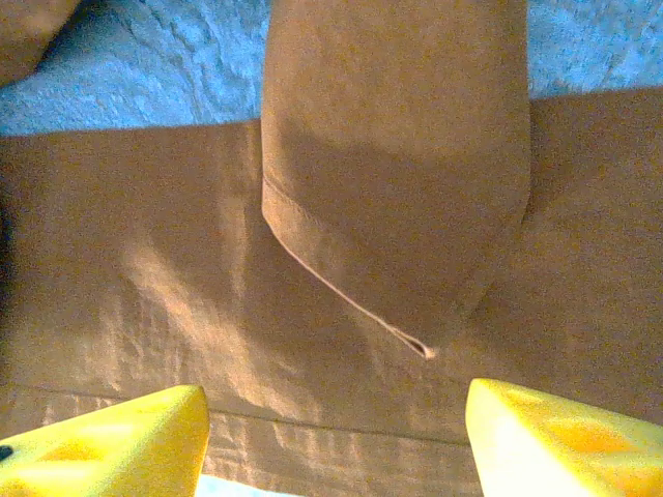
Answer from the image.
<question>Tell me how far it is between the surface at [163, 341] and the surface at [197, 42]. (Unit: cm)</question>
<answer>17.4 centimetres</answer>
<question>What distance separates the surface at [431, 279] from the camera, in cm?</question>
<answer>17.4 centimetres</answer>
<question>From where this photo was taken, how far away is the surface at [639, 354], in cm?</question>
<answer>15.9 centimetres</answer>
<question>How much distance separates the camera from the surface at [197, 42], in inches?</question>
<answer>9.1 inches</answer>
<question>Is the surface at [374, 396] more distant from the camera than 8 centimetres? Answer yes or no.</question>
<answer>yes</answer>
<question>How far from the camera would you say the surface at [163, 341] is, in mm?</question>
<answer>234 millimetres</answer>
